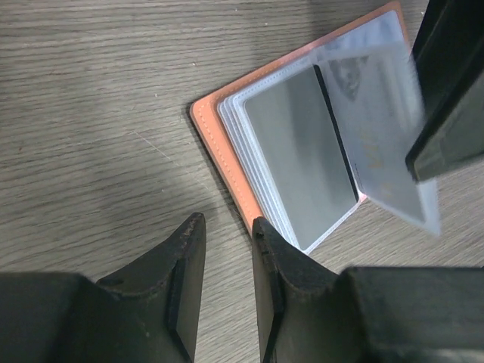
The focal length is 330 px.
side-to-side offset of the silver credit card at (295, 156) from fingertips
0.036 m to the right

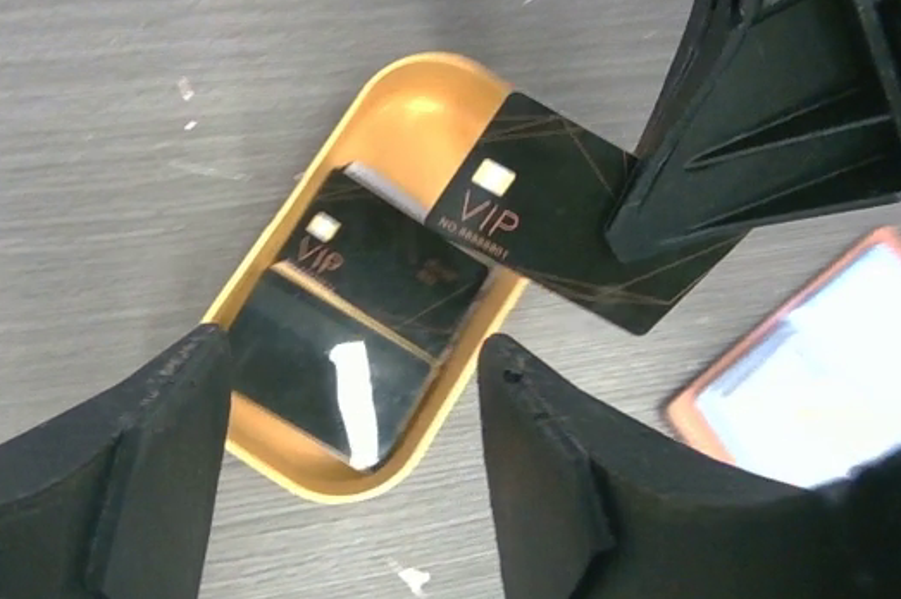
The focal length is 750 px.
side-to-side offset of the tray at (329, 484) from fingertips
0.011 m to the left

